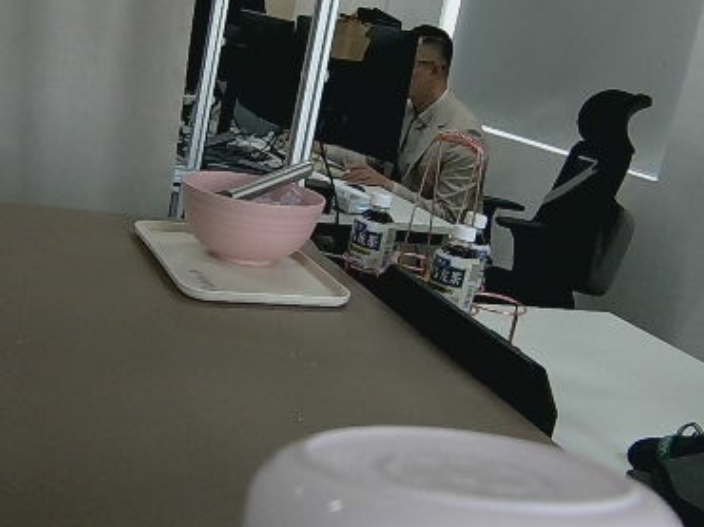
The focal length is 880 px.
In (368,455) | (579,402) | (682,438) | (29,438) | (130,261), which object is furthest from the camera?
(579,402)

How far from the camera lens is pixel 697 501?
710 mm

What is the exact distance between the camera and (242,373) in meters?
0.825

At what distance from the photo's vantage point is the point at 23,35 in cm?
174.8

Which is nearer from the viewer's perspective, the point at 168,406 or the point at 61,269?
the point at 168,406

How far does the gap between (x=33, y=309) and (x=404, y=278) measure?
454 mm

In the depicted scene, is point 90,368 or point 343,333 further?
point 343,333

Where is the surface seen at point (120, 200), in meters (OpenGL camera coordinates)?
(-0.507, 0.138, -1.915)

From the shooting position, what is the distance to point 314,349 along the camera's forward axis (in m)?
0.925

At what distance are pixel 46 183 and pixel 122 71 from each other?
0.287 meters

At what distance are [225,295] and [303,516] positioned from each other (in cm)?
92.6

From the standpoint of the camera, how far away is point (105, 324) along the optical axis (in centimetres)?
87.9

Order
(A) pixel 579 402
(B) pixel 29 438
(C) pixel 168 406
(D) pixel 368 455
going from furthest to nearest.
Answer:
(A) pixel 579 402 → (C) pixel 168 406 → (B) pixel 29 438 → (D) pixel 368 455

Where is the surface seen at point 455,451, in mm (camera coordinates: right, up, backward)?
(14, -26, -123)

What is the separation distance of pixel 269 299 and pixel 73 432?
405 mm

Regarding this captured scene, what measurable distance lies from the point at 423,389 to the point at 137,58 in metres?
1.246

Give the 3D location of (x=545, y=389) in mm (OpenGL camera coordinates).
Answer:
(184, -119, -853)

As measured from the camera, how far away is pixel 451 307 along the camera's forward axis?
3.309 feet

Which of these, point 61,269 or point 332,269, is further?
point 332,269

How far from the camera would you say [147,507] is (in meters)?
0.583

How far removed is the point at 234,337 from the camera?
2.984ft

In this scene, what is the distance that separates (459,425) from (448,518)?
73.1 centimetres

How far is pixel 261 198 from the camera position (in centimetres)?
124.4
